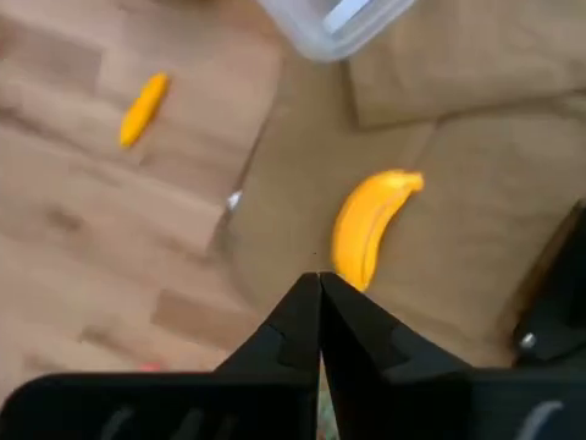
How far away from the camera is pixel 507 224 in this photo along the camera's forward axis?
306 mm

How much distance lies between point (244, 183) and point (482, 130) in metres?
0.184

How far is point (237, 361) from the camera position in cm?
6.0

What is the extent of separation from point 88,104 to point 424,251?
297 millimetres

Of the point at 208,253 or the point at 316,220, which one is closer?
the point at 316,220

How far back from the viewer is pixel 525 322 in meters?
0.307

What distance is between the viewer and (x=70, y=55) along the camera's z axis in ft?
1.022

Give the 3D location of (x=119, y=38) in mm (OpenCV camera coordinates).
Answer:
(-136, -141, 304)

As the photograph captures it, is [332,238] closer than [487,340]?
Yes

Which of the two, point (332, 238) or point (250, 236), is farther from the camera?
point (250, 236)

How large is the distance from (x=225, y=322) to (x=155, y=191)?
0.132 m

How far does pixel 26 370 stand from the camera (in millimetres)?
400

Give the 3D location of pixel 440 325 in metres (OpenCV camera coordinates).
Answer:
(0.123, 0.089, 0.335)

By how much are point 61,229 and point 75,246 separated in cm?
1.9

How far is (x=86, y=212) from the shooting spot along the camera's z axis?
0.346 metres

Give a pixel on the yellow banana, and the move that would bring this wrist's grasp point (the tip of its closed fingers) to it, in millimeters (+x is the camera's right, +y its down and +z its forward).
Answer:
(365,226), offset (45, -14, 186)

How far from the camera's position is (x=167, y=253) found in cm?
34.7

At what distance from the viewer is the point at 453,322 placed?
0.333 m
